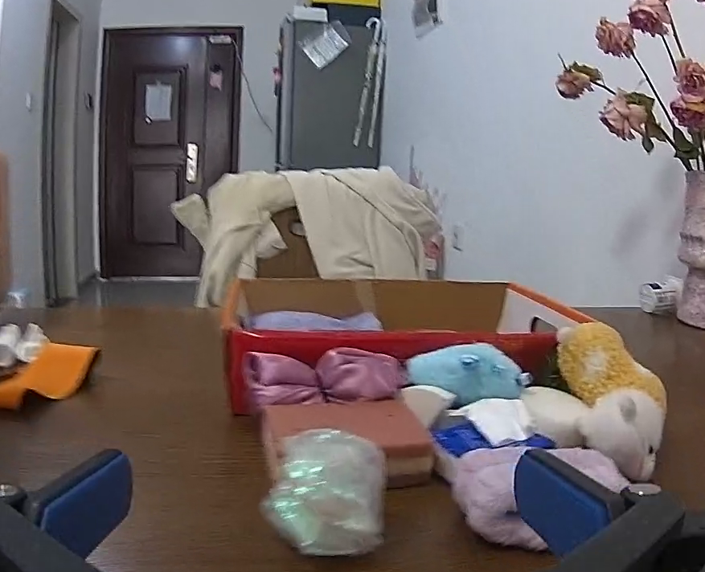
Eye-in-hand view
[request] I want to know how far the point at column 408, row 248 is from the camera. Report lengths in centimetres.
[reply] 135.6
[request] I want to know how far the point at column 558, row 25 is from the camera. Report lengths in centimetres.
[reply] 140.0
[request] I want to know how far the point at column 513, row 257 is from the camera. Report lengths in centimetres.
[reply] 172.7
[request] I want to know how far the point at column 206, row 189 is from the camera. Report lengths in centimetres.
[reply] 478.0
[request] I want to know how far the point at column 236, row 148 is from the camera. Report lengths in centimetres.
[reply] 476.3
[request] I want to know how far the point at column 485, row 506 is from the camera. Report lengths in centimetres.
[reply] 29.1
